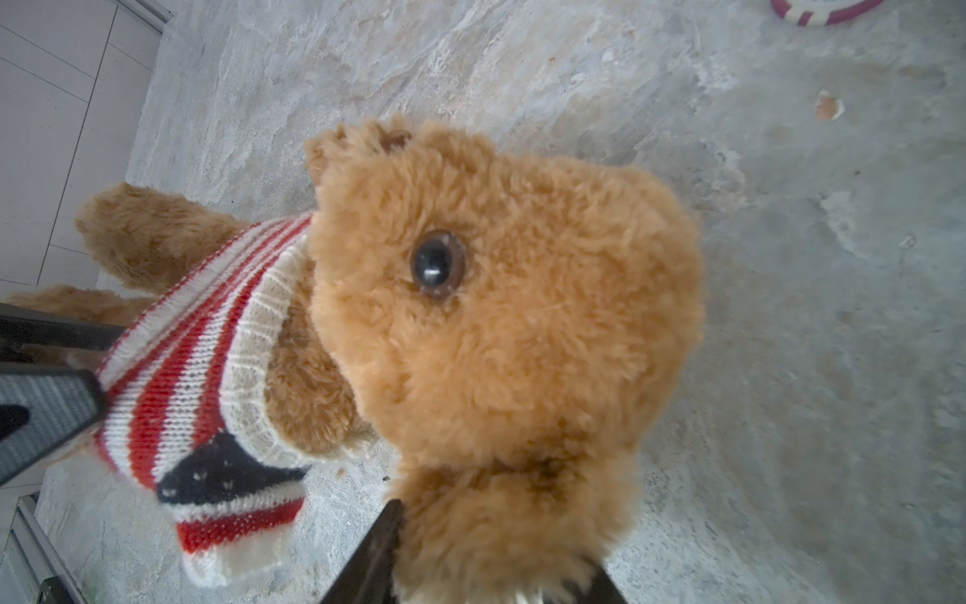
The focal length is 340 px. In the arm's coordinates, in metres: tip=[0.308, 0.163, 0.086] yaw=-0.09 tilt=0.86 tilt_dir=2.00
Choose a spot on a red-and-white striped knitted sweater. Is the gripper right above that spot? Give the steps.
Red-and-white striped knitted sweater: pixel (189, 437)
Going straight down, the gripper lands at: (539, 478)
Gap right in the image ≈ -0.082 m
Gap up in the image ≈ 0.021 m
Image right, in the arm's axes = (cos(yaw), sin(yaw)) = (cos(-0.09), sin(-0.09)) = (0.996, -0.090)
Image up, in the arm's axes = (-sin(yaw), cos(yaw)) = (0.090, 0.996)
Move = gap right · image right + gap up · image up = -0.082 · (0.996, -0.090) + 0.021 · (0.090, 0.996) = (-0.080, 0.028) m
New position = tip + move = (0.308, 0.163) + (-0.080, 0.028) = (0.228, 0.191) m
Distance to move = √((-0.080)² + 0.028²) = 0.085 m
Lined up (within 0.02 m)? 0.085 ≥ 0.02, so no
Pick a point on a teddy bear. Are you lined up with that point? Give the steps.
Teddy bear: pixel (471, 315)
Going straight down, the gripper lands at: (539, 478)
Gap right in the image ≈ 0.015 m (measured in the arm's xy plane; from this camera angle, the point appears left of the landing spot)
Gap up in the image ≈ 0.047 m
Image right, in the arm's axes = (cos(yaw), sin(yaw)) = (cos(-0.09), sin(-0.09)) = (0.996, -0.090)
Image up, in the arm's axes = (-sin(yaw), cos(yaw)) = (0.090, 0.996)
Move = gap right · image right + gap up · image up = 0.015 · (0.996, -0.090) + 0.047 · (0.090, 0.996) = (0.019, 0.045) m
New position = tip + move = (0.308, 0.163) + (0.019, 0.045) = (0.327, 0.208) m
Distance to move = √(0.019² + 0.045²) = 0.049 m
Lined up (within 0.02 m)? 0.049 ≥ 0.02, so no
